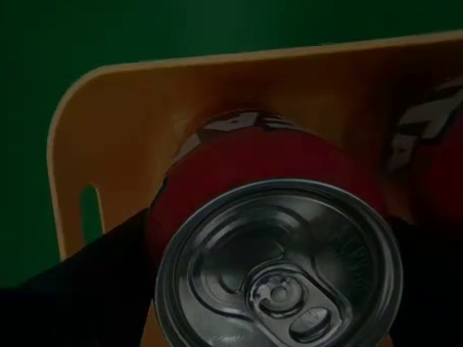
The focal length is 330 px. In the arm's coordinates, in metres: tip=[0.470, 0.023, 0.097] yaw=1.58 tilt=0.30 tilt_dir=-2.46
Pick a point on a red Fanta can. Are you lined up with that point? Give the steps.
Red Fanta can: pixel (276, 277)
Where the gripper would land: (254, 221)
Gap right in the image ≈ 0.009 m
Gap up in the image ≈ -0.002 m
Image right, in the arm's axes = (cos(yaw), sin(yaw)) = (cos(1.58), sin(1.58)) = (-0.009, 1.000)
Image up, in the arm's axes = (-sin(yaw), cos(yaw)) = (-1.000, -0.009)
Move = gap right × image right + gap up × image up = 0.009 × (-0.009, 1.000) + (-0.002) × (-1.000, -0.009) = (0.002, 0.009) m
Target = tip + move = (0.470, 0.023) + (0.002, 0.009) = (0.472, 0.032) m
Distance to move = √(0.002² + 0.009²) = 0.009 m
Lined up (within 0.02 m)? 0.009 < 0.02, so yes
